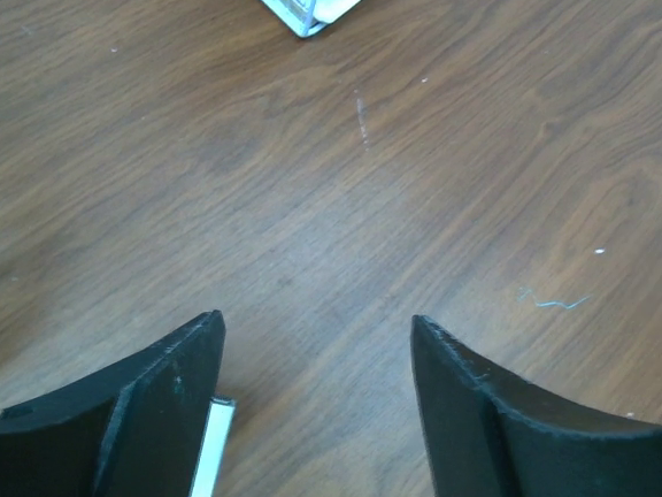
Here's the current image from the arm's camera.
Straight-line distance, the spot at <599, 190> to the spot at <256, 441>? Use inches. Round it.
12 in
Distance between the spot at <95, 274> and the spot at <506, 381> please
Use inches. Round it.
9 in
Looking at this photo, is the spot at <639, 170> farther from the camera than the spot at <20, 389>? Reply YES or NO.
YES
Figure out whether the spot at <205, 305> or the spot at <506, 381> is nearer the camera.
the spot at <506, 381>
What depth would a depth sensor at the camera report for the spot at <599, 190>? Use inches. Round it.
13 in
